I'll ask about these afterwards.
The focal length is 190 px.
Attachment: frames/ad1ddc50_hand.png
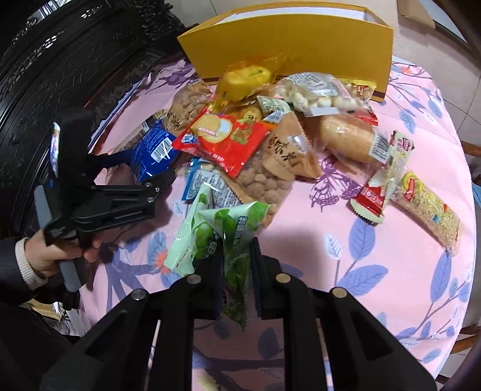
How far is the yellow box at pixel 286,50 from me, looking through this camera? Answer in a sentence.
From the lens, the yellow box at pixel 286,50 is about 18.5 cm away.
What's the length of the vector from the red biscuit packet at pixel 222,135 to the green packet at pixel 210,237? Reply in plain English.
Straight-line distance, the red biscuit packet at pixel 222,135 to the green packet at pixel 210,237: 9.3 cm.
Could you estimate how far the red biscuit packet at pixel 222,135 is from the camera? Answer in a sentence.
The distance from the camera to the red biscuit packet at pixel 222,135 is 16.7 cm.
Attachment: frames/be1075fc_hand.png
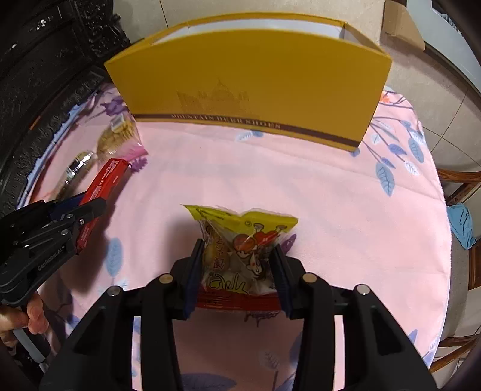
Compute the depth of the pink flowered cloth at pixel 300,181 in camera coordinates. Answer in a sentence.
Relative to the camera, the pink flowered cloth at pixel 300,181 sits at a depth of 16.7 cm.
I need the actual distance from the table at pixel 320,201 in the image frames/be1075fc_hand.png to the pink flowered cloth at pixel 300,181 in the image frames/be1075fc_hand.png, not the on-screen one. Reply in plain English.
Straight-line distance, the table at pixel 320,201 in the image frames/be1075fc_hand.png to the pink flowered cloth at pixel 300,181 in the image frames/be1075fc_hand.png: 2.7 cm.
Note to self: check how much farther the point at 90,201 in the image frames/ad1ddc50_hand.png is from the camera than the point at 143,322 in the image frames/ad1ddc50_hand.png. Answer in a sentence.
The difference in camera distance, the point at 90,201 in the image frames/ad1ddc50_hand.png minus the point at 143,322 in the image frames/ad1ddc50_hand.png, is 7.2 cm.
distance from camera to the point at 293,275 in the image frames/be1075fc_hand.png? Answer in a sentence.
Along the camera's viewing axis, the point at 293,275 in the image frames/be1075fc_hand.png is 8.0 cm out.
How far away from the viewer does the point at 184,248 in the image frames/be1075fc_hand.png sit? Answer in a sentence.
The depth at the point at 184,248 in the image frames/be1075fc_hand.png is 14.9 cm.
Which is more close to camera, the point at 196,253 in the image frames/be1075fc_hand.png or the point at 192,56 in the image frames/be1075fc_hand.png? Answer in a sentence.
Between the point at 196,253 in the image frames/be1075fc_hand.png and the point at 192,56 in the image frames/be1075fc_hand.png, the one closer to the camera is the point at 196,253 in the image frames/be1075fc_hand.png.
